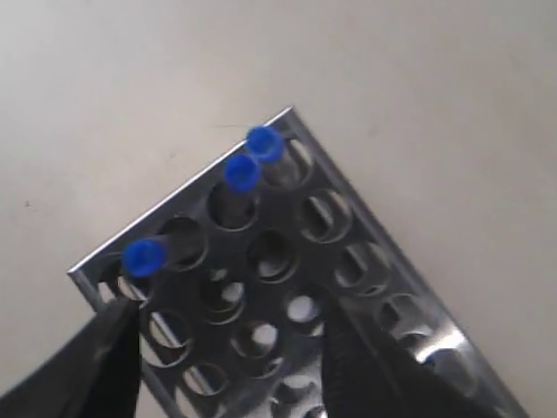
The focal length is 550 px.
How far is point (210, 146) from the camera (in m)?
0.308
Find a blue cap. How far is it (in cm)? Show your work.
Pixel: (143, 255)
Edges: (144, 239), (144, 276)
Size in pixels = 276 − 239 = 37 px
Actual size ≈ 1.2 cm
Distance from the camera = focal length × actual size ÷ size in pixels = 550 × 1.2 ÷ 37 = 17.8 cm
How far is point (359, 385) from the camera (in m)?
0.092
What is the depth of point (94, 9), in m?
0.315
